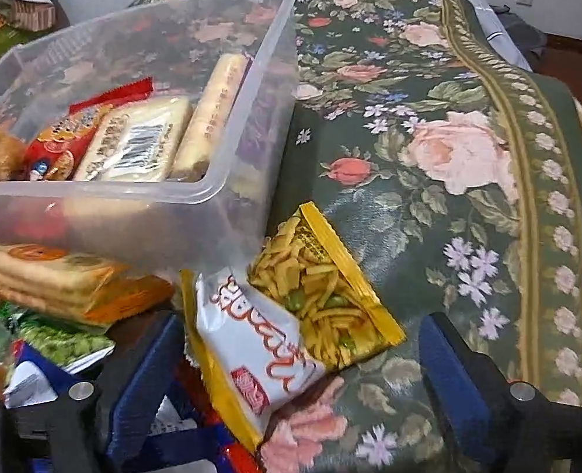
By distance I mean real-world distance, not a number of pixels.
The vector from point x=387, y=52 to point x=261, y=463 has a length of 36.0 centimetres.
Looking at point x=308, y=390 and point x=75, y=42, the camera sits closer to point x=308, y=390.
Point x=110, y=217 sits 10.8 centimetres from the camera.
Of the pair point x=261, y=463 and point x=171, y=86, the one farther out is point x=171, y=86.
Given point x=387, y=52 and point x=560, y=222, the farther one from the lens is point x=387, y=52.
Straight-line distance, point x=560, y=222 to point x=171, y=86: 25.4 centimetres.
